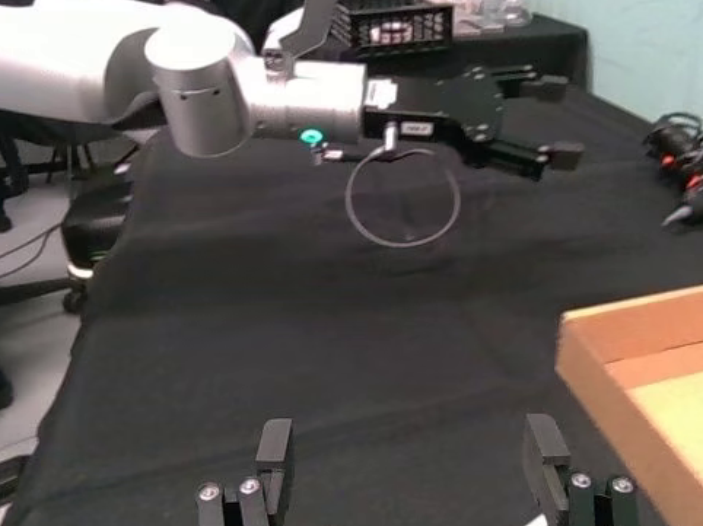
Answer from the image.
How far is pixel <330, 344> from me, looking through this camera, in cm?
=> 36.5 centimetres
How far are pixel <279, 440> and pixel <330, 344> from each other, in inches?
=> 8.5 inches
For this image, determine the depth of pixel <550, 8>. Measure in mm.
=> 1374 millimetres
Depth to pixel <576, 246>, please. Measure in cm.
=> 44.6 centimetres
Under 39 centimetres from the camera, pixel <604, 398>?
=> Yes
